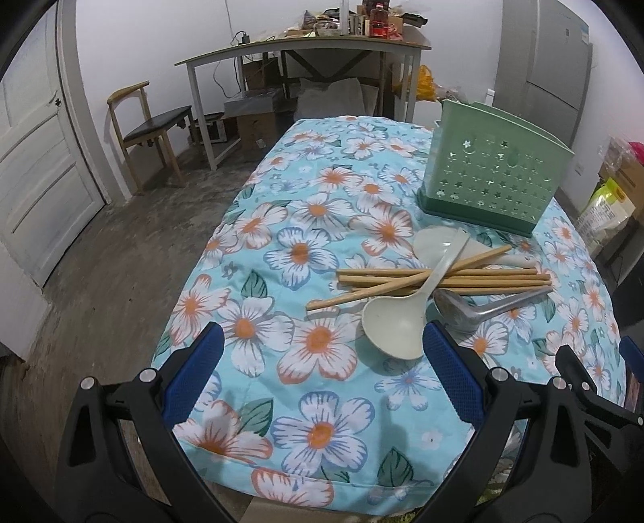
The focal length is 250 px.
### In terms of distance from the camera, does the spot at [403, 162] exceed the wooden chopsticks at pixel [483, 282]?
yes

### Locate any counter and estimate the distance from the camera (m).
[281, 250], 0.23 m

